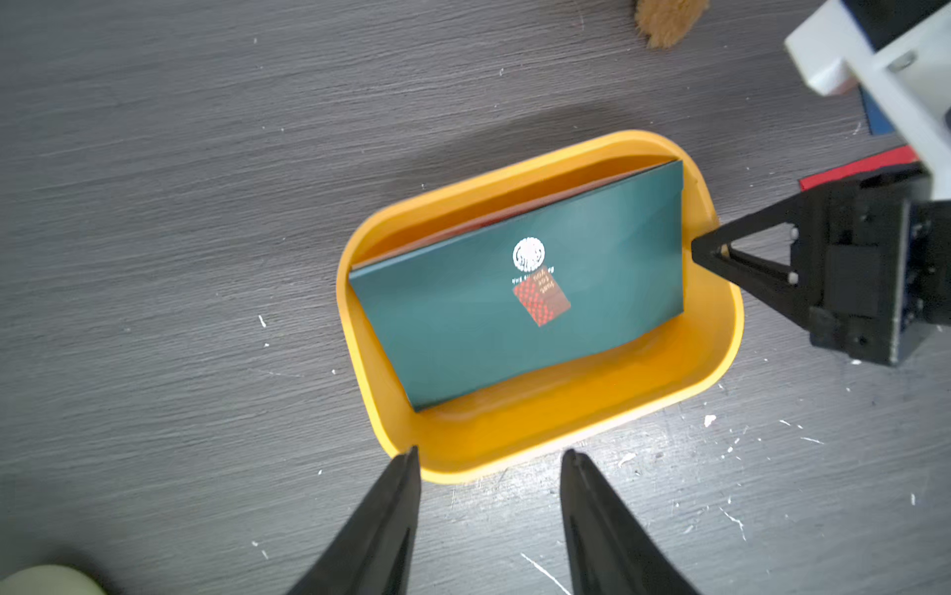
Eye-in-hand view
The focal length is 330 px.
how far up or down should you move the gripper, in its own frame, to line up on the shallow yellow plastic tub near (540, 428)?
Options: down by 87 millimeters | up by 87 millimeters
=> down by 87 millimeters
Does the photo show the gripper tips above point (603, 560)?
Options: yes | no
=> yes
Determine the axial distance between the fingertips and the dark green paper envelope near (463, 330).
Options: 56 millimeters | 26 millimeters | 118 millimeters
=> 118 millimeters
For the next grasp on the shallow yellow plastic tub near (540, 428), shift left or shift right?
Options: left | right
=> right
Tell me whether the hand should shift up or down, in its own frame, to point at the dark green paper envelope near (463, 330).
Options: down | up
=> down
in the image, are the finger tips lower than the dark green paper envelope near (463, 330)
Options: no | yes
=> yes
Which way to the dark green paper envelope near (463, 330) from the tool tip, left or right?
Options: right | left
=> left
